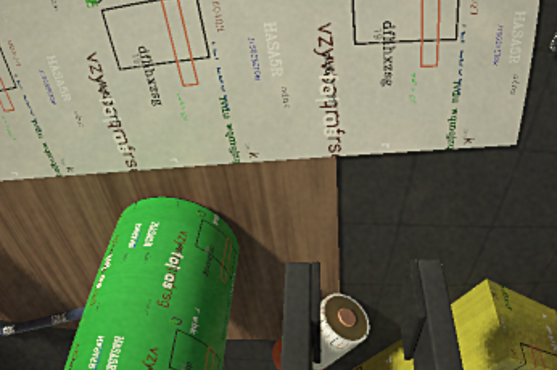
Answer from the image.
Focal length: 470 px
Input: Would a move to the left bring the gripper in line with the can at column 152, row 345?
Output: yep
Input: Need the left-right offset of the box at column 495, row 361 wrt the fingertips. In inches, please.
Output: 3.4 in right
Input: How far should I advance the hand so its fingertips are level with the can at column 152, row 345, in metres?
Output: approximately 0.008 m
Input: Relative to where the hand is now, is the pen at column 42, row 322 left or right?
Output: left
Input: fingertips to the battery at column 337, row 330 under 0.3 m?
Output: yep
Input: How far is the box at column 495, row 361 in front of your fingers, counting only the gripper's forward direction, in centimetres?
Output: approximately 3.6 cm
